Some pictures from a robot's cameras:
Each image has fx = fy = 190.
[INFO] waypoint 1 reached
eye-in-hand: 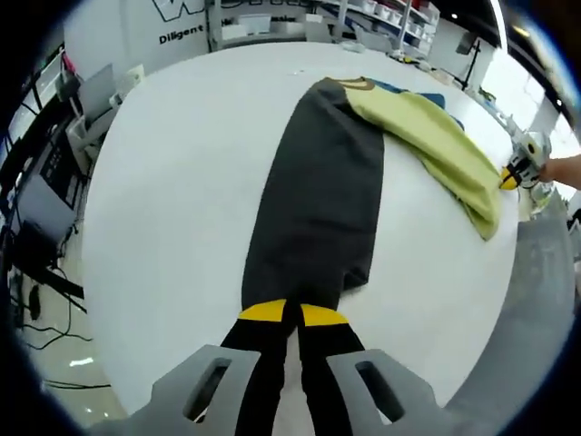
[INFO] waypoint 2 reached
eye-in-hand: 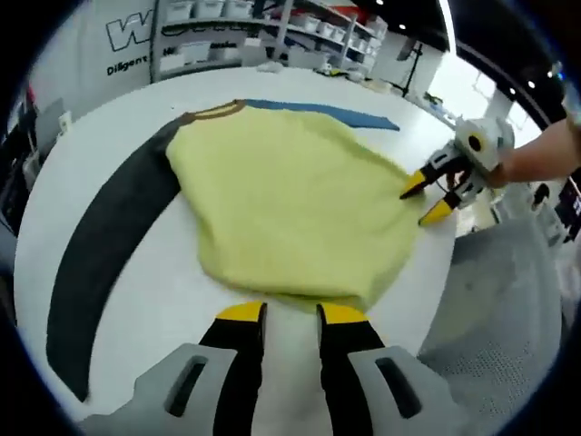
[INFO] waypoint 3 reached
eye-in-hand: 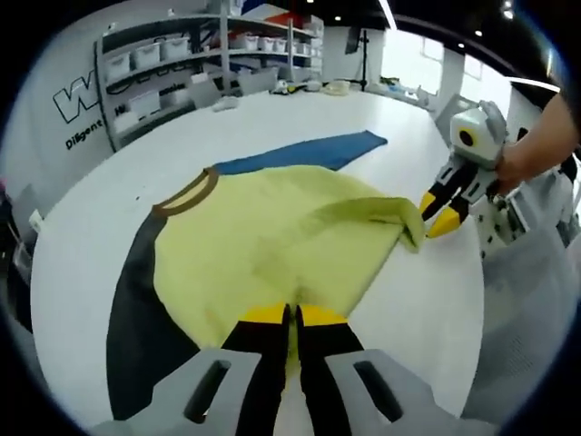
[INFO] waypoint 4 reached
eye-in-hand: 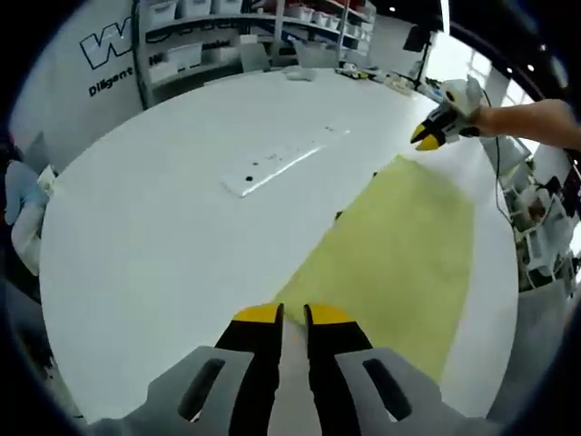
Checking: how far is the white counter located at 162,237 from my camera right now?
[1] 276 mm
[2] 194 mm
[2] 194 mm
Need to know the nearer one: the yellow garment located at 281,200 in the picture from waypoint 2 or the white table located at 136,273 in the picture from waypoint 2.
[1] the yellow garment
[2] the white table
[2] the white table
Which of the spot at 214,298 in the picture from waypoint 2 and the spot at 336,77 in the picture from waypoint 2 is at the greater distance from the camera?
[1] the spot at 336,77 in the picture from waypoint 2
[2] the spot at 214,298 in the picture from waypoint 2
[1] the spot at 336,77 in the picture from waypoint 2
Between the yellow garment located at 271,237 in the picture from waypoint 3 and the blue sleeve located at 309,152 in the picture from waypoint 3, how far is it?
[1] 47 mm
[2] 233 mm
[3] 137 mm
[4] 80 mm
[2] 233 mm
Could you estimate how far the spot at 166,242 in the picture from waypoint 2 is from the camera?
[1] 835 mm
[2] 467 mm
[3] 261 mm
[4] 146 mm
[4] 146 mm
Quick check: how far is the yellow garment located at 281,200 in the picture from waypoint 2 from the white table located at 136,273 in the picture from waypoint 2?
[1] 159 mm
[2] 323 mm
[1] 159 mm
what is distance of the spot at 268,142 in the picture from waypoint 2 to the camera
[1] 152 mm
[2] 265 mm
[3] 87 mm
[2] 265 mm
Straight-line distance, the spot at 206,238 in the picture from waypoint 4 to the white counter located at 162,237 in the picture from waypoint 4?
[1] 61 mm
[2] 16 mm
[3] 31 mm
[1] 61 mm
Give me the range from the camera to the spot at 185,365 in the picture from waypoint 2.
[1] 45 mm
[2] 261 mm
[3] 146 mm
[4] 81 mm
[1] 45 mm
